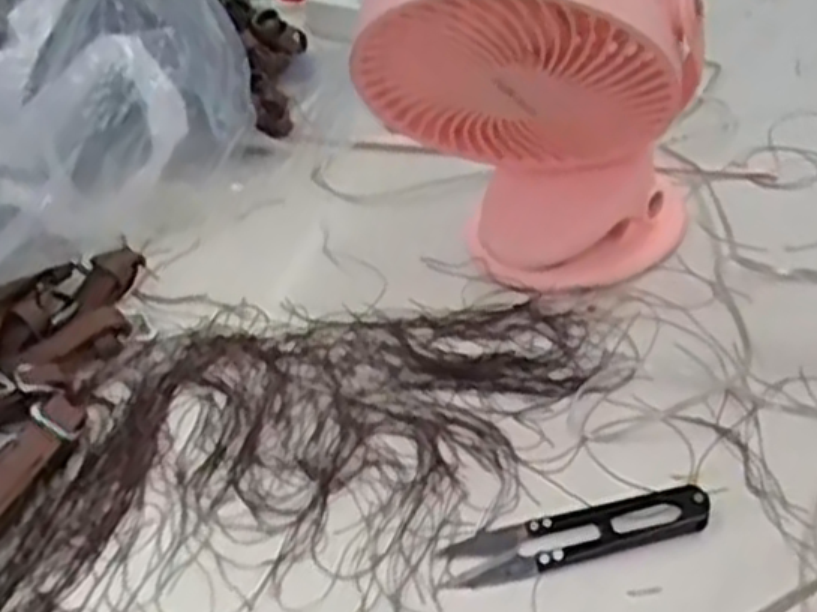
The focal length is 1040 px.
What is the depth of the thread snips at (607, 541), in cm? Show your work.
Opposite edges: (447, 560), (710, 498)
Real span ≈ 10.1 cm
Span in the image = √((710 − 447)² + (560 − 498)²) = 270 px
Distance from the camera = focal length × real span / span in the image = 1040 × 10.1 / 270 = 38.9 cm
